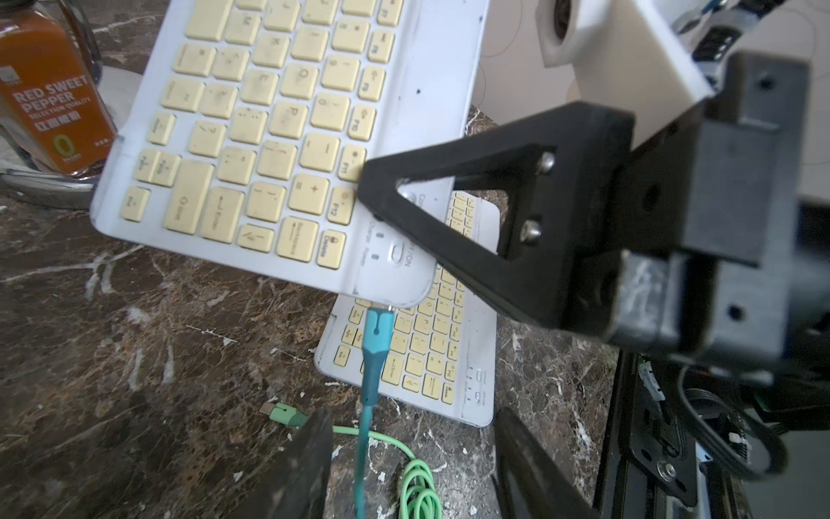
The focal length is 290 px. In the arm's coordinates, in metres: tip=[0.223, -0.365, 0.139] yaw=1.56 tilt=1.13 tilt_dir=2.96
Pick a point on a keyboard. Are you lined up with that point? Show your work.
Keyboard: pixel (283, 91)
Going straight down, the gripper lands at: (347, 455)
Gap right in the image: about -0.065 m
Gap up in the image: about 0.108 m
Image right, in the arm's axes = (cos(yaw), sin(yaw)) = (cos(1.56), sin(1.56)) = (0.011, 1.000)
Image up, in the arm's axes = (-sin(yaw), cos(yaw)) = (-1.000, 0.011)
Move = gap right * image right + gap up * image up = -0.065 * (0.011, 1.000) + 0.108 * (-1.000, 0.011) = (-0.109, -0.064) m
Goal = tip + move = (0.223, -0.365) + (-0.109, -0.064) = (0.114, -0.429) m
Length of the move = sqrt((-0.109)^2 + (-0.064)^2) = 0.126 m
Lined up (within 0.02 m)? 0.126 >= 0.02, so no
